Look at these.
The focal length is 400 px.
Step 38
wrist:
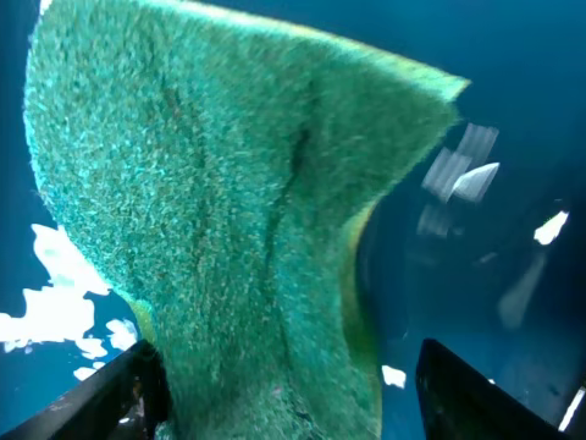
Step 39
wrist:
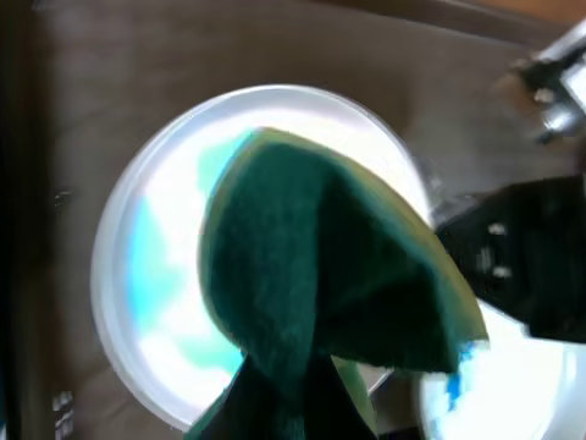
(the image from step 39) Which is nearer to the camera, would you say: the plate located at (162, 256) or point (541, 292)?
point (541, 292)
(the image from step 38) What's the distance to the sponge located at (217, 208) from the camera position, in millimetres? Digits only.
72
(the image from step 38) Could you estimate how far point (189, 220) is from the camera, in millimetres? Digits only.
73
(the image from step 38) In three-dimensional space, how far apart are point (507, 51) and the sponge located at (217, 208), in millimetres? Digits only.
73
